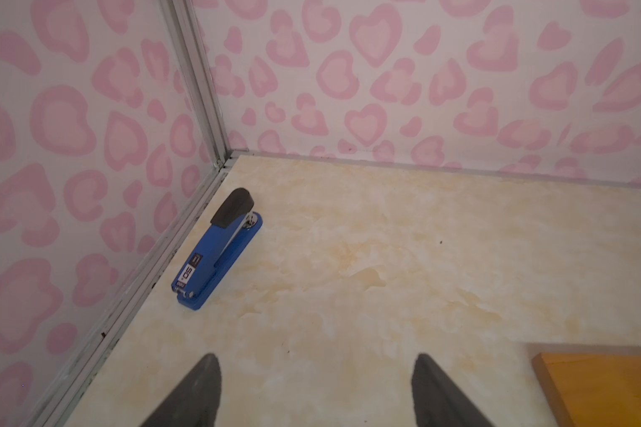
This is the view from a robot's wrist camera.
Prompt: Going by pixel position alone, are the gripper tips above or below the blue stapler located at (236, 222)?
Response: In the camera image, the gripper tips are below the blue stapler located at (236, 222).

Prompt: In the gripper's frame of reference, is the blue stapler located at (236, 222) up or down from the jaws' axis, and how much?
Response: Move 3.7 in down.

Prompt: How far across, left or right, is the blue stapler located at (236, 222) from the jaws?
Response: Best guess: 4.1 in to the left.

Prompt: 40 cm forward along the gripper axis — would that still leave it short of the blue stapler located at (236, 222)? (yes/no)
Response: No

